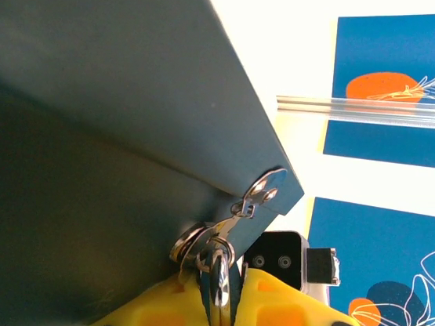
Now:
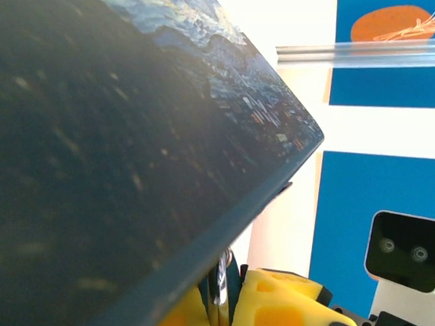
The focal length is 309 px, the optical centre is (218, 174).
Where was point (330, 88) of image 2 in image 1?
[325, 138]
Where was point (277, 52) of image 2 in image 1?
[278, 101]
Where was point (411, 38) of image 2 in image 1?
[401, 100]
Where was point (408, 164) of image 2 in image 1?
[395, 217]
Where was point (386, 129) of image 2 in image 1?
[375, 181]
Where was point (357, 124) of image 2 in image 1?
[349, 175]
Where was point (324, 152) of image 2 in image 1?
[316, 198]
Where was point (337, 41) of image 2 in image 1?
[333, 96]
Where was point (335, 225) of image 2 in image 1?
hidden
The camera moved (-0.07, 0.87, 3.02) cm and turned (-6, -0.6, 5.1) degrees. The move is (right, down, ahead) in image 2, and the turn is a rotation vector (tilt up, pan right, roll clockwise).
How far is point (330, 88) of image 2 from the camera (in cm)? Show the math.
Same point in image 1: (325, 138)
Lens distortion: small
With the camera's turn undone = (325, 138) rotated by (6, 0.6, -5.1) degrees = (326, 95)
Disparity in y = 95 - 88 = 7 px, too small to triangulate
Depth by eye ~ 72.8 cm
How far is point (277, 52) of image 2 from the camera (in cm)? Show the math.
Same point in image 1: (278, 101)
Lens distortion: small
With the camera's turn undone = (278, 101) rotated by (6, 0.6, -5.1) degrees = (275, 60)
Disparity in y = 60 - 52 = 8 px, too small to triangulate
Depth by eye ~ 75.0 cm
